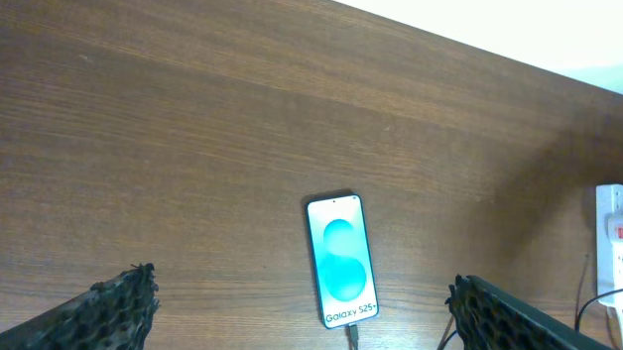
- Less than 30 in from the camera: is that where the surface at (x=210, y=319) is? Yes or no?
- yes
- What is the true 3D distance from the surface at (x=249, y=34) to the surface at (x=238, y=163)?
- 6.6 in
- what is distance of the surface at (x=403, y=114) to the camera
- 18.5 in
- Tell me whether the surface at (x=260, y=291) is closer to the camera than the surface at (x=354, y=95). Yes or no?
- yes
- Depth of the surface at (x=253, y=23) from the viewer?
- 16.4 in
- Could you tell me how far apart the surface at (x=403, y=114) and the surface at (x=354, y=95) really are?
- 3.1 in
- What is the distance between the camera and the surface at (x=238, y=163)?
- 15.3 in
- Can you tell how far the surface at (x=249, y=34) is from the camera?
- 16.2 in
